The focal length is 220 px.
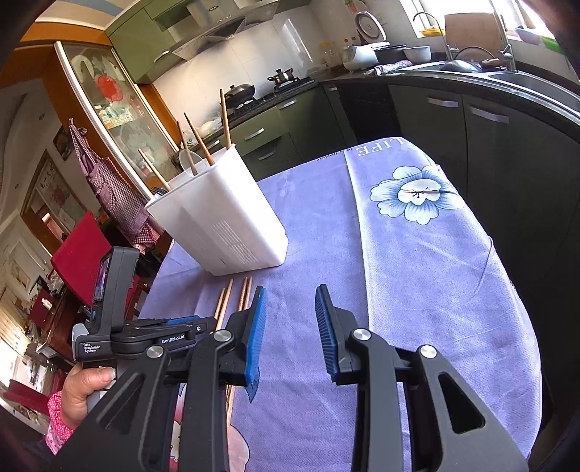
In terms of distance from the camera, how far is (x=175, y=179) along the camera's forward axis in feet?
0.94

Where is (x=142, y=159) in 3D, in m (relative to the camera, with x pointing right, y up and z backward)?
(-0.956, 0.525, -1.169)

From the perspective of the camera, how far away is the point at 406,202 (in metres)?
0.27

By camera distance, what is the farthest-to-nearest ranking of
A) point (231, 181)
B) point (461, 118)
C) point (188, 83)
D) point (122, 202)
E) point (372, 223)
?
point (188, 83) > point (122, 202) > point (461, 118) > point (372, 223) > point (231, 181)

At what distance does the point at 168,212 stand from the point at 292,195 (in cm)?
23.6

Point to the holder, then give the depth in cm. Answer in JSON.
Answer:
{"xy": [225, 225], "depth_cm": 25.1}

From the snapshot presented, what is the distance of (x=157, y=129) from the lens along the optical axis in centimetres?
146.6

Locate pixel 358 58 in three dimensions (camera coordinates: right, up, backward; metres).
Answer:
(0.416, 1.067, -0.943)

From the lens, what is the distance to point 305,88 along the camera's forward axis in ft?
4.54

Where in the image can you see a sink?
[534,85]

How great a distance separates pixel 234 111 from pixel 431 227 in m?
1.93

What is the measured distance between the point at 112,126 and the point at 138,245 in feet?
2.69

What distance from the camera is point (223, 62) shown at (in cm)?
155.1

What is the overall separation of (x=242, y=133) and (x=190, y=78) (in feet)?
3.28

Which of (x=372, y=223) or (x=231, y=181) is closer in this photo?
(x=231, y=181)

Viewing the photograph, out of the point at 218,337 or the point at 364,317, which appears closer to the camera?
the point at 218,337

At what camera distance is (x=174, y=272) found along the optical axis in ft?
1.40

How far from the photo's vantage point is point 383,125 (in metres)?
0.94

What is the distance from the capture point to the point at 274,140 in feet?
5.24
